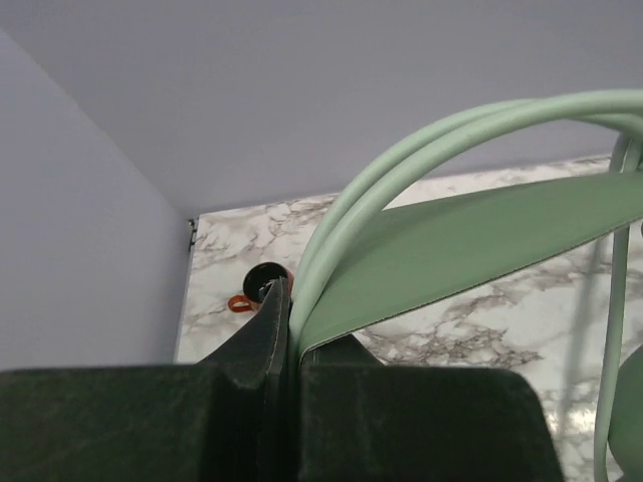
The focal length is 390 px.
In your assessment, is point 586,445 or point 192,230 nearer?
point 586,445

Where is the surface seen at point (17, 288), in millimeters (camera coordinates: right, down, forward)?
(-333, 47, 423)

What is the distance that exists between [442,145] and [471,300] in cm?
54.1

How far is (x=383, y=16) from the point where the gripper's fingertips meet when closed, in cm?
43.3

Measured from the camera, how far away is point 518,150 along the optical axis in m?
0.662

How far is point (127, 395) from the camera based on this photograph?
0.033m

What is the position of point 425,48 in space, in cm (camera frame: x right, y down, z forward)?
(12.9, -25.2, 49.9)

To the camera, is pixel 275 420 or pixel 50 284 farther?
pixel 50 284

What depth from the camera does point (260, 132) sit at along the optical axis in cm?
61.3

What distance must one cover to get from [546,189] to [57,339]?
0.536m

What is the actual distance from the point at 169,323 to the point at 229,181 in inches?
10.69

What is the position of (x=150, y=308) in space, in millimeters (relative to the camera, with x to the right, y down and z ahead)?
(-289, 104, 649)

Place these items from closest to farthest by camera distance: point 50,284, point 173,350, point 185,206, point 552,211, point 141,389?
1. point 141,389
2. point 552,211
3. point 50,284
4. point 173,350
5. point 185,206

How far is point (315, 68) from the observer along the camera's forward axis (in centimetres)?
51.9

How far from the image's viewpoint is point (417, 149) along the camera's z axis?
10.3 cm

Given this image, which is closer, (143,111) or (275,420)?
(275,420)

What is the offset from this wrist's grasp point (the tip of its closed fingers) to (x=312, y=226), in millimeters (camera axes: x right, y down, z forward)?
(-14, -54, 564)

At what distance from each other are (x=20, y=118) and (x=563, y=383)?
747 millimetres

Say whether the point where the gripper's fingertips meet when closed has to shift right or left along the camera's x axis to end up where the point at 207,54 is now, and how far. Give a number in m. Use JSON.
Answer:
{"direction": "left", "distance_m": 0.142}

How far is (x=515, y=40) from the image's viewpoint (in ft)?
1.612

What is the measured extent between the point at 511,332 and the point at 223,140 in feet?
1.711

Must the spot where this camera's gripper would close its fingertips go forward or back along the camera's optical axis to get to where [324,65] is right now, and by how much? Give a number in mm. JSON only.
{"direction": "forward", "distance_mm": 367}

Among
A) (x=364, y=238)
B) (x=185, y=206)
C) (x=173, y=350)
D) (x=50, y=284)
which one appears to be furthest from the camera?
(x=185, y=206)

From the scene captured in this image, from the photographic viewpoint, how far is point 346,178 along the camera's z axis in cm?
71.5

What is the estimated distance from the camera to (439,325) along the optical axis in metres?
0.580

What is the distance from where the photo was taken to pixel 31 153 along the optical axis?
46.3cm

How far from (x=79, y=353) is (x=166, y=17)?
1.388 ft
